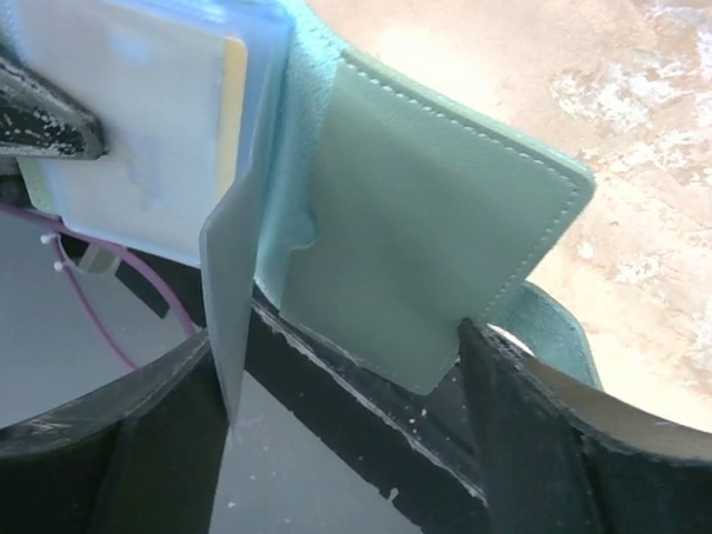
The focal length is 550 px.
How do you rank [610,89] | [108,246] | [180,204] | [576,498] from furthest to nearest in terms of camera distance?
[108,246], [610,89], [180,204], [576,498]

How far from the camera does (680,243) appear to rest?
1.041 feet

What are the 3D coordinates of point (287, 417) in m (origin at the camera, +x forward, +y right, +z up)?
(0.415, -0.052, -0.115)

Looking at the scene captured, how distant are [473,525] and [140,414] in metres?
0.338

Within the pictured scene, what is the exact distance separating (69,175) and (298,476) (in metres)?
0.317

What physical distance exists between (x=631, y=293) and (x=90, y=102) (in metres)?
0.308

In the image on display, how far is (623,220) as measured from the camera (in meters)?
0.329

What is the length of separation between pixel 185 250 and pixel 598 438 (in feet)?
0.454

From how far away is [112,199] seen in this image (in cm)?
16.4

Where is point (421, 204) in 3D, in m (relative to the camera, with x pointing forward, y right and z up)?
(0.125, 0.015, 0.014)

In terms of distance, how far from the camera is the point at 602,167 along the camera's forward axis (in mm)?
332

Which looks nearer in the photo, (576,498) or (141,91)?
(576,498)

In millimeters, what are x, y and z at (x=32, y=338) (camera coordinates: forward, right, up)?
(522, -315, -70)

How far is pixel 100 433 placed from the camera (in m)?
0.071

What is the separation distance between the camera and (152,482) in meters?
0.088

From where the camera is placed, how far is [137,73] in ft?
0.422

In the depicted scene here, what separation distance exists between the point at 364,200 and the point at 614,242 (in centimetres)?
25.3

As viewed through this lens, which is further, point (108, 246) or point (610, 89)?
point (108, 246)

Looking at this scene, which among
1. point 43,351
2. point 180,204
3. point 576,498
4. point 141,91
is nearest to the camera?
point 576,498

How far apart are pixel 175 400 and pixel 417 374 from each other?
0.296 feet

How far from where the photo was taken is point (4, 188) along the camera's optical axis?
13.82 inches

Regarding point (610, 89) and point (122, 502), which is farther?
point (610, 89)

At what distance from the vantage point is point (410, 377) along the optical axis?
0.173 m
